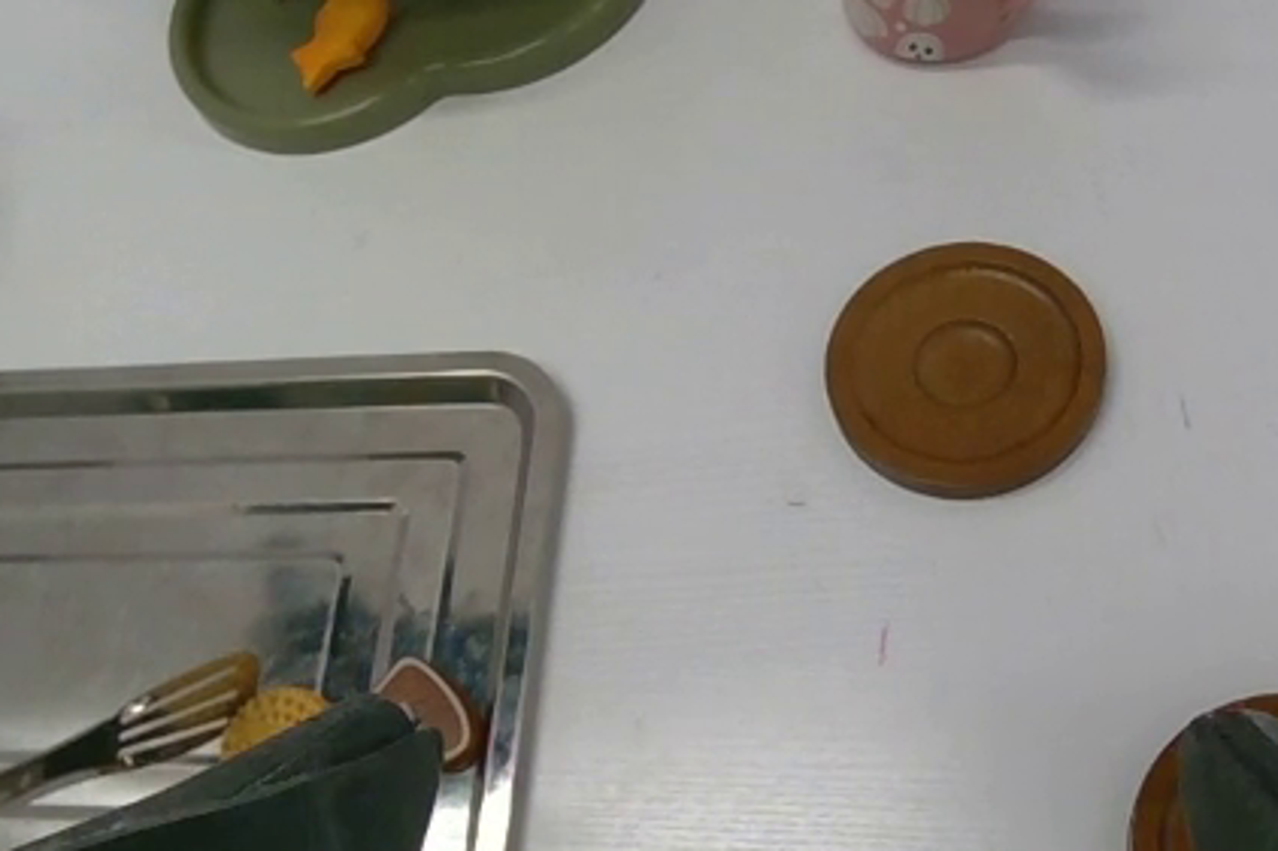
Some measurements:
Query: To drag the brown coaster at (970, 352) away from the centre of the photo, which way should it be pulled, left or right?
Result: right
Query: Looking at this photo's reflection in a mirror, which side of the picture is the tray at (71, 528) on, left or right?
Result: right
